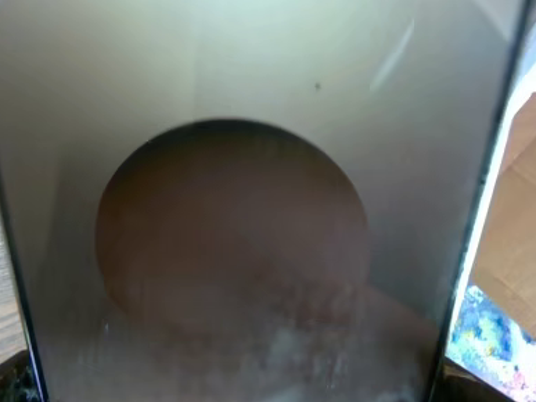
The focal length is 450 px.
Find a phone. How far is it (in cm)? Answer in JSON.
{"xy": [241, 111], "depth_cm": 6.6}
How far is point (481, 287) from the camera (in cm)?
87.1
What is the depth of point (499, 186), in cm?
80.4
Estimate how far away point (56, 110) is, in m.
0.067
